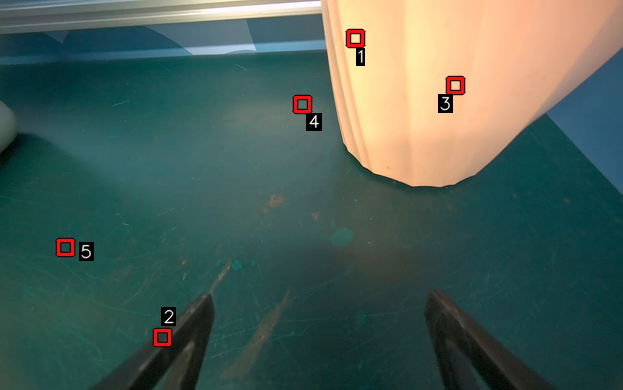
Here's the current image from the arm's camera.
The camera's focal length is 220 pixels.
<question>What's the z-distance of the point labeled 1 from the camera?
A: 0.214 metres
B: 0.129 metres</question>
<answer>B</answer>
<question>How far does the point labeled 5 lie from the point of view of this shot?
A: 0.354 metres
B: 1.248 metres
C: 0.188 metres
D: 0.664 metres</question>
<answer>C</answer>
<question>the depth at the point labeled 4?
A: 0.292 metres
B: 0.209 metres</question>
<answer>A</answer>
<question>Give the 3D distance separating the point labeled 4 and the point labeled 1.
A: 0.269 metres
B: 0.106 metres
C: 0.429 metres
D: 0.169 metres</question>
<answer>D</answer>
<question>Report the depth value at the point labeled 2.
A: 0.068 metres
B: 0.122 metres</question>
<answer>A</answer>
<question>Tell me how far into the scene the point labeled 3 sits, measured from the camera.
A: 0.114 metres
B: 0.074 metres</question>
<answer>A</answer>
